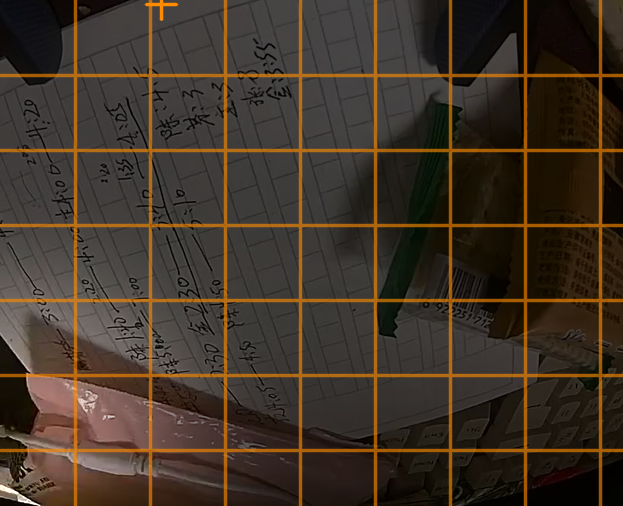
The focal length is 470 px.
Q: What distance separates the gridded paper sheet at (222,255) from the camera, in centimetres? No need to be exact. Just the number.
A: 13
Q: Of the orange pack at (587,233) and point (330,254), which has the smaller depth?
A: orange pack at (587,233)
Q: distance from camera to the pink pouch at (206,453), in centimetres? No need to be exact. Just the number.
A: 15
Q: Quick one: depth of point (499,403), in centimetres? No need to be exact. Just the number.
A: 19
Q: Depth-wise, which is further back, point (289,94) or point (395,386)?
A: point (395,386)
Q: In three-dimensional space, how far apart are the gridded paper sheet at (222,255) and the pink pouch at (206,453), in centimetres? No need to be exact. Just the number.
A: 7
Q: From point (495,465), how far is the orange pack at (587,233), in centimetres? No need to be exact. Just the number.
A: 16
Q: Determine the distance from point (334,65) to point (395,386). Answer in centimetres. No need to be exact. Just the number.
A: 11
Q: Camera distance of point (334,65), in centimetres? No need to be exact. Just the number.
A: 11
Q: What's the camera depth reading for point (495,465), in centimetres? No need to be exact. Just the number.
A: 21
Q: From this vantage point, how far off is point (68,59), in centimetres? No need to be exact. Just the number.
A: 10
